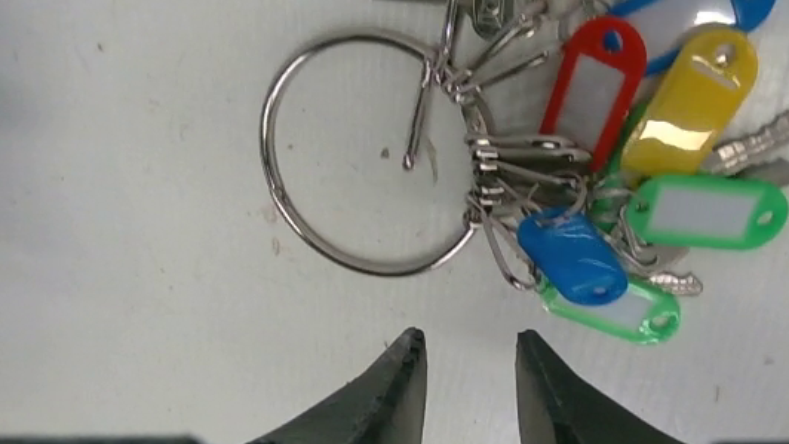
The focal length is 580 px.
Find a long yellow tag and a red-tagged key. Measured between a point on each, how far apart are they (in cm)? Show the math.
Long yellow tag: at (709, 80), depth ~ 15.6 cm
Red-tagged key: at (598, 80), depth ~ 16.1 cm
Gap in the image plane ~ 2.9 cm
Depth gap = 16.1 - 15.6 = 0.5 cm
Straight-line distance = sqrt(gap in the image plane**2 + depth gap**2) = sqrt(2.9**2 + 0.5**2) = 2.9 cm
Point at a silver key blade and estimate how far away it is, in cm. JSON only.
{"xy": [736, 155], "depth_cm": 16.8}
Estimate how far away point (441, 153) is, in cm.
19.1
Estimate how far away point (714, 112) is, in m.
0.158
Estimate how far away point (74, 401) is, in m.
0.288
